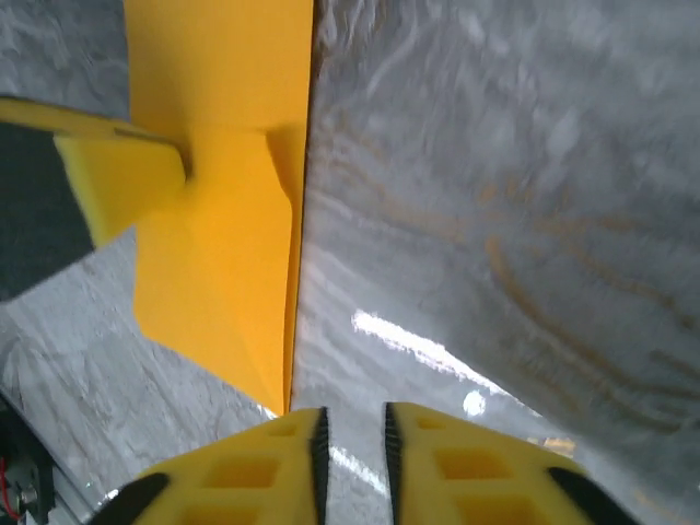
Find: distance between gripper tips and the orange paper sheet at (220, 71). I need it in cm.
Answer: around 11.8 cm
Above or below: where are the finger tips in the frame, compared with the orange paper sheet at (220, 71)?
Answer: below
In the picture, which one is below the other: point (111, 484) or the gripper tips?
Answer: point (111, 484)
